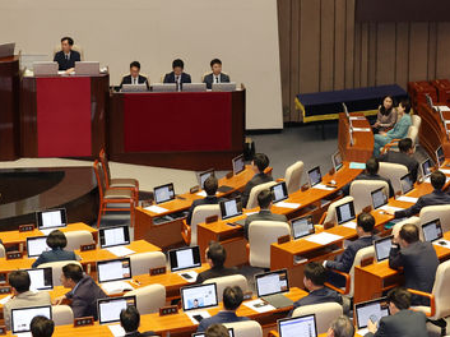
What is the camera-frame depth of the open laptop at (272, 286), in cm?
783.2
